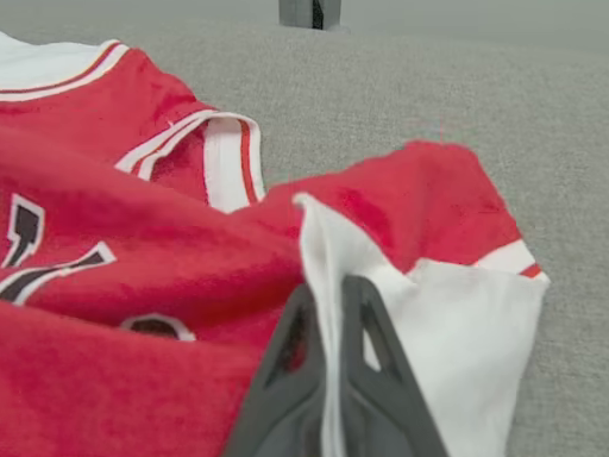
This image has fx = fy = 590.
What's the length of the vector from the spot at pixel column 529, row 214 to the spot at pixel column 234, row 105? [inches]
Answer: The distance of the spot at pixel column 529, row 214 from the spot at pixel column 234, row 105 is about 5.2 in.
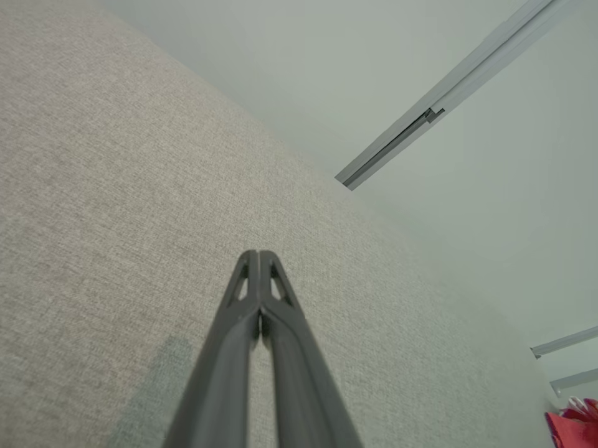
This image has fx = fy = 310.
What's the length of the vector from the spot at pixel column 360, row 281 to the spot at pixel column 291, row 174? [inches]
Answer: The distance of the spot at pixel column 360, row 281 from the spot at pixel column 291, row 174 is about 4.9 in.
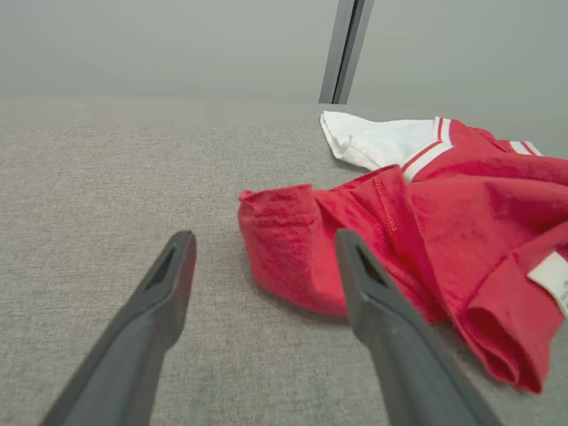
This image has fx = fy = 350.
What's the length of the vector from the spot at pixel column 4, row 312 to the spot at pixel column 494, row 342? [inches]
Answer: The distance of the spot at pixel column 4, row 312 from the spot at pixel column 494, row 342 is about 9.0 in.
